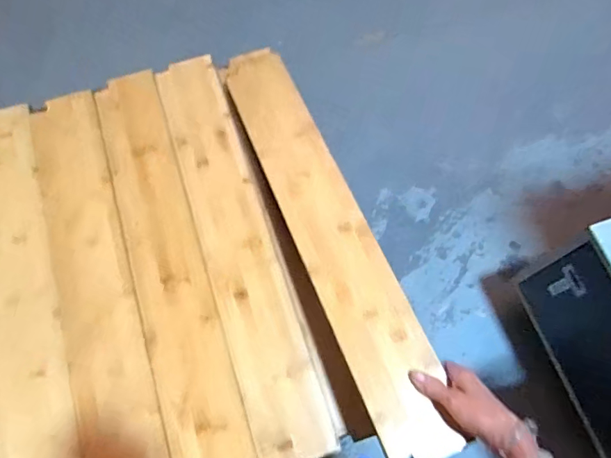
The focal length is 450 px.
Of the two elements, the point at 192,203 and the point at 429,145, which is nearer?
the point at 192,203

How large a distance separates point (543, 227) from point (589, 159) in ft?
1.052

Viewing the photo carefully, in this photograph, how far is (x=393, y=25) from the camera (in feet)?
5.875

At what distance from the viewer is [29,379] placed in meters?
0.674

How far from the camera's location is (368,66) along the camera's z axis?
1.812 meters

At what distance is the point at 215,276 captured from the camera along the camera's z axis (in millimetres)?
723

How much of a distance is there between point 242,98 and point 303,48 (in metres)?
1.220

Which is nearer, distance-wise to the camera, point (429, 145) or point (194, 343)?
point (194, 343)

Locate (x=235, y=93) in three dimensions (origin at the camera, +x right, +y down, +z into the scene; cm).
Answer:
(-13.1, -25.7, 85.7)

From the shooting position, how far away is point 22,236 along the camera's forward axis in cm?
75.7

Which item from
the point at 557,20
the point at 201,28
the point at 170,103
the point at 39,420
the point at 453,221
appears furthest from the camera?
the point at 201,28

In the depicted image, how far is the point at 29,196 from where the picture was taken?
782mm

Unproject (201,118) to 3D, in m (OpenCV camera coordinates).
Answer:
(-0.191, -0.203, 0.834)

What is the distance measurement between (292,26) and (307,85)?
0.276m

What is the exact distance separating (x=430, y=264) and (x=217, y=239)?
2.995 feet

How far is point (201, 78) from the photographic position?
879mm

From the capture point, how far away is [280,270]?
73.2cm

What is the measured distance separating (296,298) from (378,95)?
1.294m

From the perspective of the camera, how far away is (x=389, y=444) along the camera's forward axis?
55.3cm

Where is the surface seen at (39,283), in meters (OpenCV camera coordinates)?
(-0.423, 0.087, 0.725)

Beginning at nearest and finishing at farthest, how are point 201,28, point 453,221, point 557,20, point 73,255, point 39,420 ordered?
point 39,420
point 73,255
point 453,221
point 557,20
point 201,28

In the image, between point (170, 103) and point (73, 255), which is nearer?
point (73, 255)

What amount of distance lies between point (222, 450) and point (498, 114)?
160.9 centimetres
